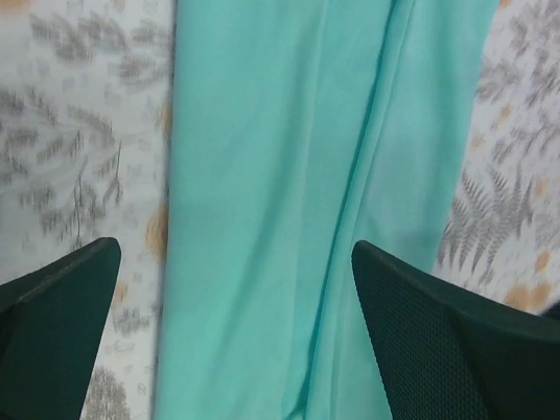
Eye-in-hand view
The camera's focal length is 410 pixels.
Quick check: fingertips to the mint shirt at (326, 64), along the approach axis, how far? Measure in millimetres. 165 millimetres.
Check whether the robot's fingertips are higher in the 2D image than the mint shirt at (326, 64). No.
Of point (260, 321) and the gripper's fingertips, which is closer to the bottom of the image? Point (260, 321).
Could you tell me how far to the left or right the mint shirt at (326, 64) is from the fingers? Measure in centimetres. Right 6.1 centimetres.
